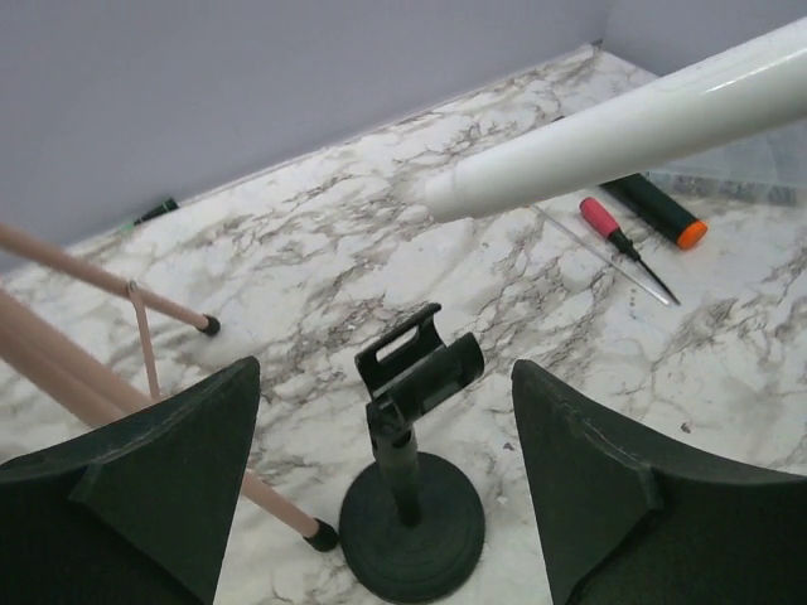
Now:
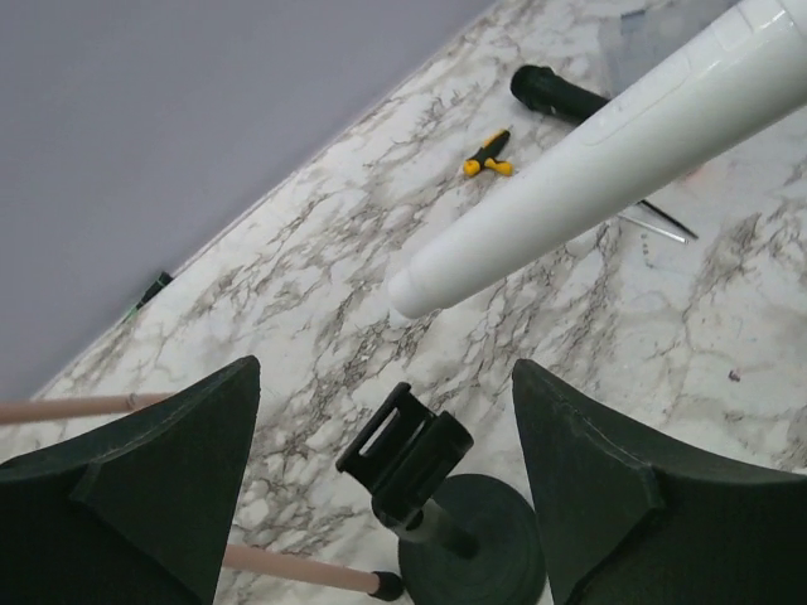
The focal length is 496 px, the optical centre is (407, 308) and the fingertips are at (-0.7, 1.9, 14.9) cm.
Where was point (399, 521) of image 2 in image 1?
[392, 427]
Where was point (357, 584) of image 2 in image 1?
[298, 522]
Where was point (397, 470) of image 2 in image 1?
[401, 385]
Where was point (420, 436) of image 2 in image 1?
[432, 358]
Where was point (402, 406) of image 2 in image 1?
[423, 329]
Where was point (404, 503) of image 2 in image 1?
[399, 417]
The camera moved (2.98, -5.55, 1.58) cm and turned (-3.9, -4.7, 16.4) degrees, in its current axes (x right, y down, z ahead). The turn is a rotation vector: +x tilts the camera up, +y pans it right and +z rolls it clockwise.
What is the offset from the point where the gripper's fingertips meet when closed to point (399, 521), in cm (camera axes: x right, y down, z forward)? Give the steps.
Same point in image 1: (392, 427)
Lens distortion: small
Corrected for the turn = (392, 427) rotated by (3.9, 4.7, -16.4) degrees = (461, 386)
Parallax in y = 386 - 521 = -135 px
Pixels from centre = 386 - 308 = 78 px
Depth = (focal length × move down - pixels from centre × move ahead) / parallax = (496 × (-5.55) - 78 × 1.58) / (-135) = (-2752.8 - 123.24) / (-135) = -2876.04 / (-135) = 21.3 cm
Right of the camera = (x - centre x) × depth / focal length = (399 - 407) × 21.3 / 496 = -0.3 cm
Down from the camera = (y - centre y) × depth / focal length = (521 - 308) × 21.3 / 496 = 9.1 cm
From the fingertips = (right, down, depth) - fingertips = (-0.3, 9.1, 21.3) - (-0.7, 1.9, 14.9) = (0.4, 7.2, 6.4) cm
Between the fingers? no
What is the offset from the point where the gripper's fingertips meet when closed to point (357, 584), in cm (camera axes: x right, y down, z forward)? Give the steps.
Same point in image 1: (298, 522)
Lens distortion: small
Corrected for the turn = (298, 522) rotated by (3.9, 4.7, -16.4) degrees = (399, 497)
Parallax in y = 497 - 584 = -87 px
Pixels from centre = 497 - 308 = 189 px
Depth = (focal length × move down - pixels from centre × move ahead) / parallax = (496 × (-5.55) - 189 × 1.58) / (-87) = (-2752.8 - 298.62) / (-87) = -3051.42 / (-87) = 35.1 cm
Right of the camera ≈ -3.6 cm
Down from the camera ≈ 19.7 cm
From the fingertips = (right, down, depth) - fingertips = (-3.6, 19.7, 35.1) - (-0.7, 1.9, 14.9) = (-2.9, 17.8, 20.2) cm
Between the fingers? no
